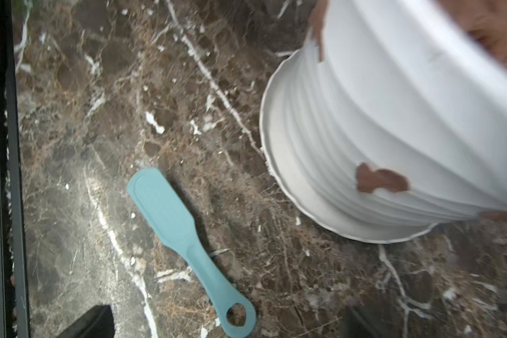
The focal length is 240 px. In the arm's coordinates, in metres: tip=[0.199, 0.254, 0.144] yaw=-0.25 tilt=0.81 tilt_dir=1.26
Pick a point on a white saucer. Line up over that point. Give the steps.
White saucer: at (286, 172)
Where the gripper would land: (216, 289)
Offset right in the picture: about 0.067 m
Offset up in the picture: about 0.102 m
Picture right, in the arm's axes = (cos(yaw), sin(yaw)) = (cos(-0.25), sin(-0.25)) = (0.969, -0.247)
Picture up, in the arm's axes = (-sin(yaw), cos(yaw)) = (0.247, 0.969)
Move = offset right * picture right + offset up * picture up = 0.067 * (0.969, -0.247) + 0.102 * (0.247, 0.969) = (0.090, 0.082) m
Target = tip + move = (0.199, 0.254) + (0.090, 0.082) = (0.289, 0.336) m
Length of the move = sqrt(0.090^2 + 0.082^2) = 0.122 m
Lined up to begin with (within 0.02 m)? 0.122 >= 0.02, so no
